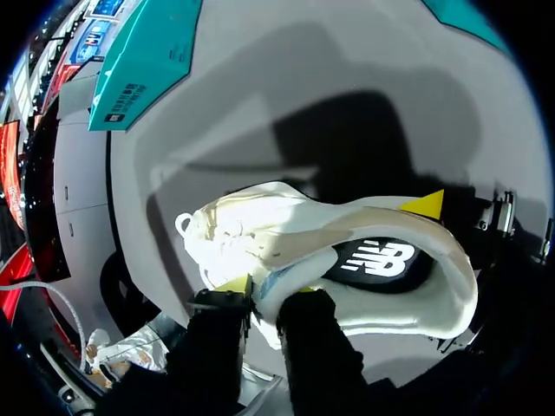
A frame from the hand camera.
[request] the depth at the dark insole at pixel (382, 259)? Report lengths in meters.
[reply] 0.124 m
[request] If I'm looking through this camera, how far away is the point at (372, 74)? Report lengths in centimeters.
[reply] 12.7 cm
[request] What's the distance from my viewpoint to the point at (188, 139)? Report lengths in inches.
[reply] 10.2 in
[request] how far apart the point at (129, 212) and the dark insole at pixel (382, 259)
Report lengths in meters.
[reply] 0.635 m
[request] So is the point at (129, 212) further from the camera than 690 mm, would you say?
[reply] No
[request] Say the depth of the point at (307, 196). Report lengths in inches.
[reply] 7.2 in
